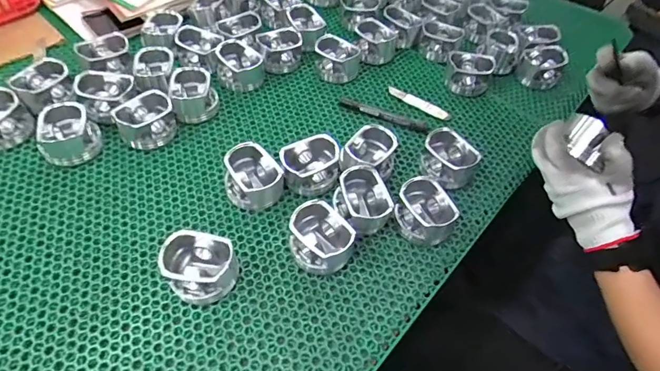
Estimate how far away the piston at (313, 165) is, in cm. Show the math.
Opposite edges: (313, 135), (313, 197)
Real size ≈ 8.3 cm
Apparent size = 197 - 135 = 62 px
Focal length ≈ 410 px
Depth = focal length * real size / apparent size = 410 * 8.3 / 62 = 54.9 cm
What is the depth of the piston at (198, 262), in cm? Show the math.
Opposite edges: (158, 266), (239, 266)
Real size ≈ 9.0 cm
Apparent size = 239 - 158 = 81 px
Depth = focal length * real size / apparent size = 410 * 9.0 / 81 = 45.6 cm
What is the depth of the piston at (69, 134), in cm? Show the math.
Opposite edges: (35, 135), (102, 135)
Real size ≈ 9.0 cm
Apparent size = 102 - 35 = 67 px
Depth = focal length * real size / apparent size = 410 * 9.0 / 67 = 55.1 cm
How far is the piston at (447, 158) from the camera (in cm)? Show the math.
Opposite edges: (424, 142), (473, 176)
Real size ≈ 8.4 cm
Apparent size = sqrt((473 - 424)^2 + (176 - 142)^2) = 60 px
Depth = focal length * real size / apparent size = 410 * 8.4 / 60 = 57.4 cm
